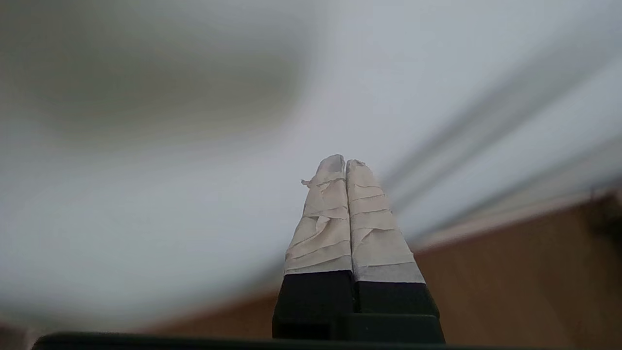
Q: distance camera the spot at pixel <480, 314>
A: About 107.1 cm.
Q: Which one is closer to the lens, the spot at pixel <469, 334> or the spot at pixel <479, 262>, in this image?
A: The spot at pixel <469, 334> is closer.
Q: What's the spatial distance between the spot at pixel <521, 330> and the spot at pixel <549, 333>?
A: roughly 13.8 cm
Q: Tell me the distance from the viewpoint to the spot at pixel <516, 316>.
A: Estimated at 113.2 cm.
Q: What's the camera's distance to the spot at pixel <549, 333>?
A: The camera is 115.0 cm from the spot at pixel <549, 333>.
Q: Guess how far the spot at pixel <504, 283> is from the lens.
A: Roughly 118.7 cm from the viewpoint.
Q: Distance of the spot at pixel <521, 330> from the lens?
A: 111.1 cm, roughly.
